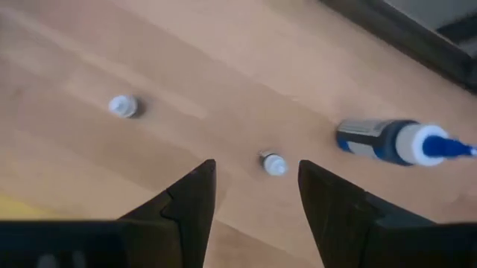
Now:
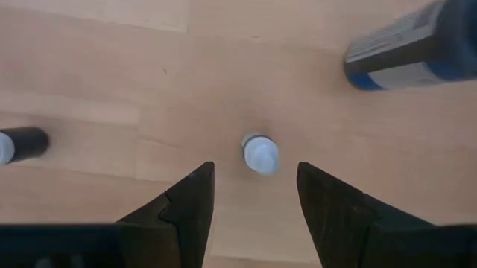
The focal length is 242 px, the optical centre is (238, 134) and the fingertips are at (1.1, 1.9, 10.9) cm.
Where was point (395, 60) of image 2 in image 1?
[361, 140]
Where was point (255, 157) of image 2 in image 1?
[273, 164]
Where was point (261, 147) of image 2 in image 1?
[278, 160]
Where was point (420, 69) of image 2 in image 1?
[371, 150]
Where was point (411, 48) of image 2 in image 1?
[369, 138]
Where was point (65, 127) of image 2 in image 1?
[157, 104]
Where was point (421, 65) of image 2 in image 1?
[371, 148]
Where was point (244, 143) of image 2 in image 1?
[265, 155]
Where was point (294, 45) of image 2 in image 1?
[312, 109]
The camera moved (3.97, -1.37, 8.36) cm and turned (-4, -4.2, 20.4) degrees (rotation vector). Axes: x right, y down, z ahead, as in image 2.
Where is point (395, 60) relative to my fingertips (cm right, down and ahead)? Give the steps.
Same point in image 1: (361, 140)
Lens distortion: small
Without the rotation = (361, 140) rotated by (4, 4.2, -20.4) degrees = (376, 75)
Disparity in x = 376 − 395 = -19 px
Pixels from centre = 376 − 238 = 138 px
Depth = (focal length × move right − pixels from centre × move ahead) ÷ disparity = (242 × 3.97 − 138 × 8.36) ÷ (-19) = (960.74 − 1153.68) ÷ (-19) = -192.94 ÷ (-19) = 10.2 cm
Right of the camera ≈ 6.8 cm
Down from the camera ≈ -3.2 cm
Offset = (right, down, depth) − fingertips = (6.8, -3.2, 10.2) − (1.1, 1.9, 10.9) = (5.7, -5.1, -0.7) cm
Between the fingers? no
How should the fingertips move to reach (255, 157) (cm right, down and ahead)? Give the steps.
Same point in image 1: (273, 164)
Lens distortion: small
Without the rotation = (273, 164) rotated by (4, 4.2, -20.4) degrees = (296, 130)
Disparity in x = 296 − 255 = 41 px
Pixels from centre = 296 − 238 = 58 px
Depth = (focal length × move right − pixels from centre × move ahead) ÷ disparity = (242 × 3.97 − 58 × 8.36) ÷ 41 = (960.74 − 484.88) ÷ 41 = 475.86 ÷ 41 = 11.6 cm
Right of the camera = (x − centre x) × depth ÷ focal length = (255 − 238) × 11.6 ÷ 242 = 0.8 cm
Down from the camera = (y − centre y) × depth ÷ focal length = (157 − 134) × 11.6 ÷ 242 = 1.1 cm
Offset = (right, down, depth) − fingertips = (0.8, 1.1, 11.6) − (1.1, 1.9, 10.9) = (-0.3, -0.8, 0.7) cm
Between the fingers? maybe
